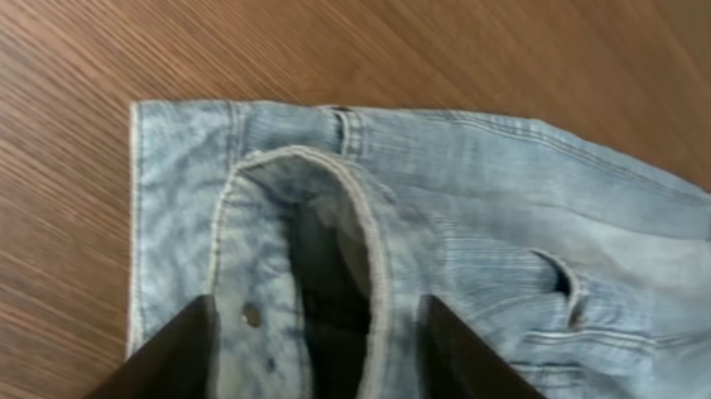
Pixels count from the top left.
claw tip to the garment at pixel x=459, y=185 distance (millimetres) = 197
